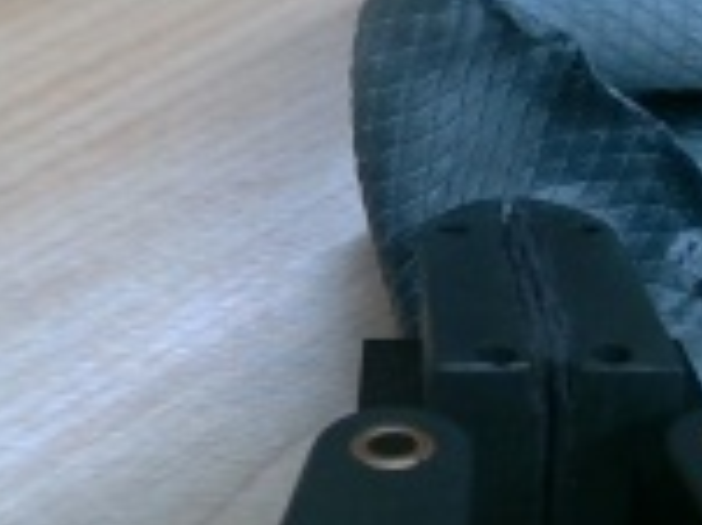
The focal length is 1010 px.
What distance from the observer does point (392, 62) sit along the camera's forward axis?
10.0 cm

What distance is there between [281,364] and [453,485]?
59mm

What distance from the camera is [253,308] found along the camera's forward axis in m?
0.13

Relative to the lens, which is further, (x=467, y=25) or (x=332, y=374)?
(x=332, y=374)

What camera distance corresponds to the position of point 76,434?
0.12m

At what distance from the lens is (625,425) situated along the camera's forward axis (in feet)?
0.25

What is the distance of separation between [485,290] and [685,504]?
27mm

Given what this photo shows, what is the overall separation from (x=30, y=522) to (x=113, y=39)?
0.07m

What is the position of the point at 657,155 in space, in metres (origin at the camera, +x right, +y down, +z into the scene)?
(0.031, -0.011, 0.101)

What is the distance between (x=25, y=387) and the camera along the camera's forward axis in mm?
122

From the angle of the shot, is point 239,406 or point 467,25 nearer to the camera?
point 467,25

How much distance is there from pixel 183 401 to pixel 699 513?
0.235 ft

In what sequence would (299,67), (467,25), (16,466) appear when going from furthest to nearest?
(299,67)
(16,466)
(467,25)

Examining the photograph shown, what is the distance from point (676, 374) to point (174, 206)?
0.252 ft

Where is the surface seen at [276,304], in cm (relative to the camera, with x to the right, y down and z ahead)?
(-0.9, 0.5, 12.9)

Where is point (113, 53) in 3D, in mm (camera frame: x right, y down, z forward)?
(-33, -29, 143)

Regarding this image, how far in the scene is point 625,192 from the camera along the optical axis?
10.3 centimetres

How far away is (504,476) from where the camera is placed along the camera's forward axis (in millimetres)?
79

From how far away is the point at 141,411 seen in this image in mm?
122

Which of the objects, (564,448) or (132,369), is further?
(132,369)

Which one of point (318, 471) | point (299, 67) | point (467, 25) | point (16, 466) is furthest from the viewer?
point (299, 67)

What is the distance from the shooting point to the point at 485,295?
87mm
